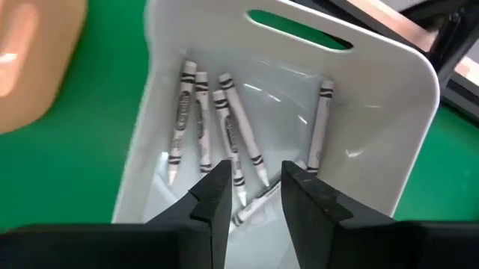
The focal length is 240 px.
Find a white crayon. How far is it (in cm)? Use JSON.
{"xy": [227, 83], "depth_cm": 17.9}
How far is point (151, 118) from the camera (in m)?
0.149
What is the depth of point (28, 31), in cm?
11.7
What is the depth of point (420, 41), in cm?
17.9
